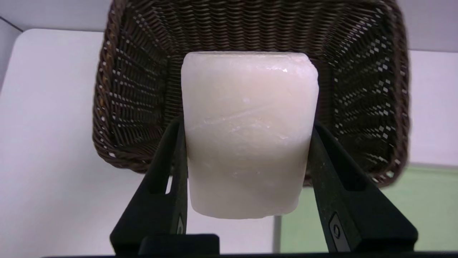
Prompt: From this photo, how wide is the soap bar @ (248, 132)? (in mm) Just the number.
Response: 63

